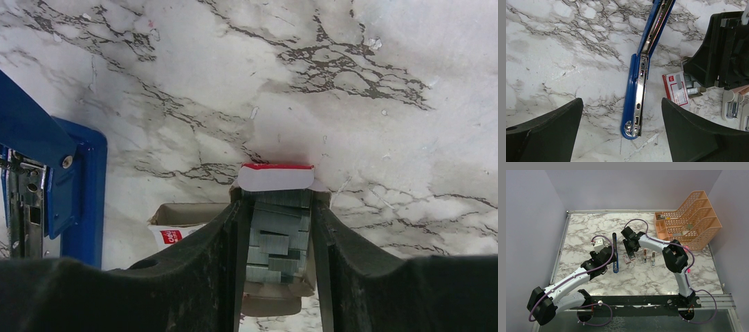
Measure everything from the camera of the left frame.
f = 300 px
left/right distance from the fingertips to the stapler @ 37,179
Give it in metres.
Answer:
left 0.103 m
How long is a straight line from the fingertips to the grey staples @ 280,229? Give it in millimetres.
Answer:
14 mm
